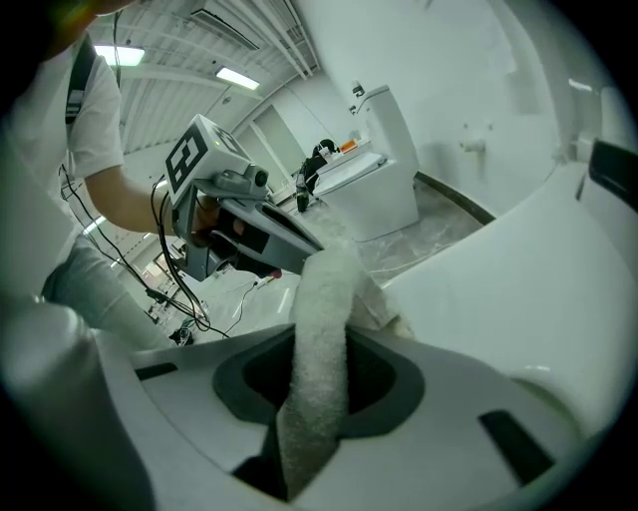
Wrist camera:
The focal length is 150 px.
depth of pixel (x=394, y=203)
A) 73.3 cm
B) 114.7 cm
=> A)
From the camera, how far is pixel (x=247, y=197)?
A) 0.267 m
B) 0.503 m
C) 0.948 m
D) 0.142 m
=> D)
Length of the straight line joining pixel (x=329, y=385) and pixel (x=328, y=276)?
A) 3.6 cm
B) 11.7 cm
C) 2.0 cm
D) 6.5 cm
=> D)
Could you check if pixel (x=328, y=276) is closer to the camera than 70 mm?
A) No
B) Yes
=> A)
